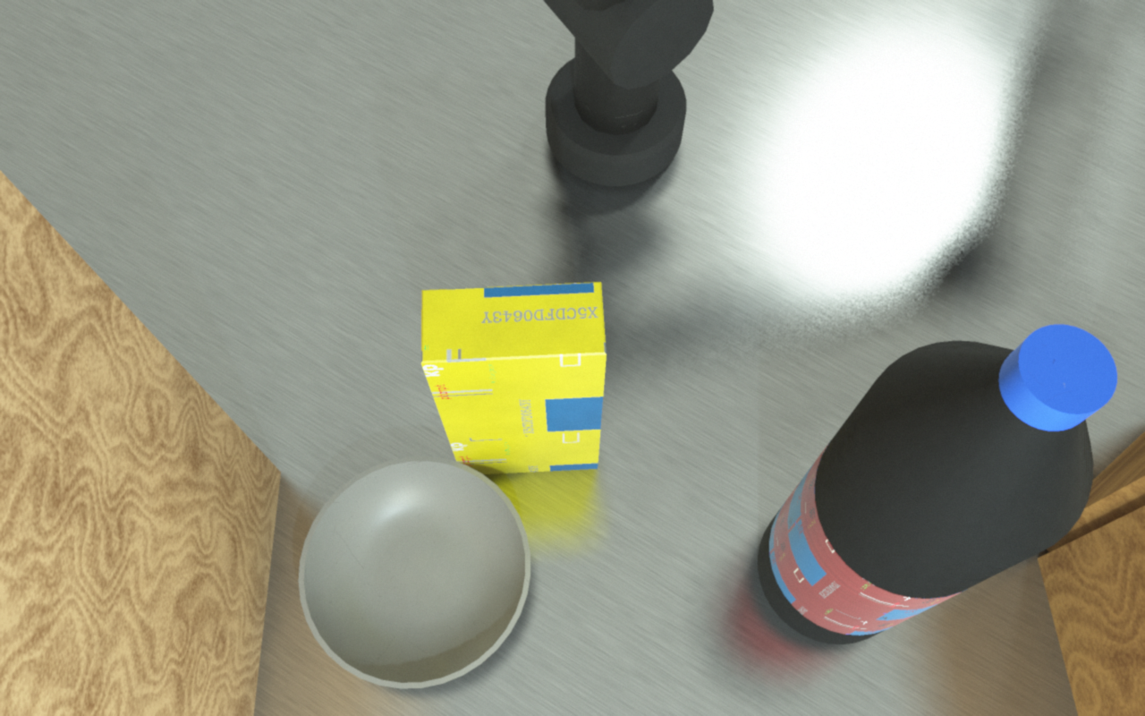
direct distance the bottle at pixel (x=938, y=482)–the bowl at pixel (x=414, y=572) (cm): 34
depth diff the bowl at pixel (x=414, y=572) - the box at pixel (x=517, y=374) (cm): 12
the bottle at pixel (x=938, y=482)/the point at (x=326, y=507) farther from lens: point at (x=326, y=507)
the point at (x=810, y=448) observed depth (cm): 63
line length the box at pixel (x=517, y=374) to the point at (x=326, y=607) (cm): 20
